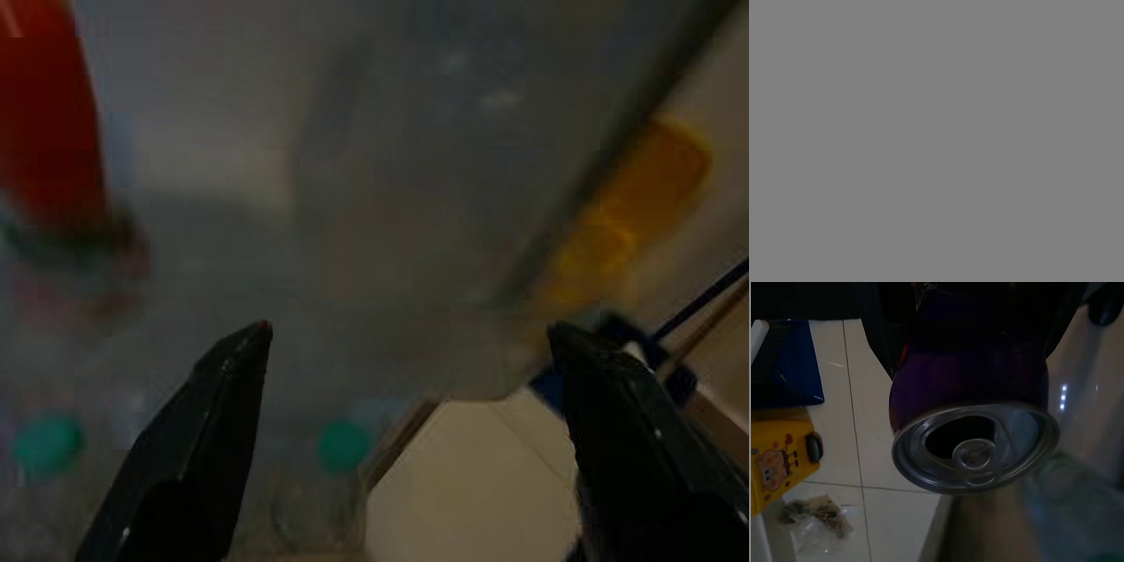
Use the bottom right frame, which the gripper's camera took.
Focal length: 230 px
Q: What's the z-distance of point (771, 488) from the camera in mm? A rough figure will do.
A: 537 mm
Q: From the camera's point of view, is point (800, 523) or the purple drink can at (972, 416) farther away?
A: point (800, 523)
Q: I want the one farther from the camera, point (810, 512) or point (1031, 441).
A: point (810, 512)
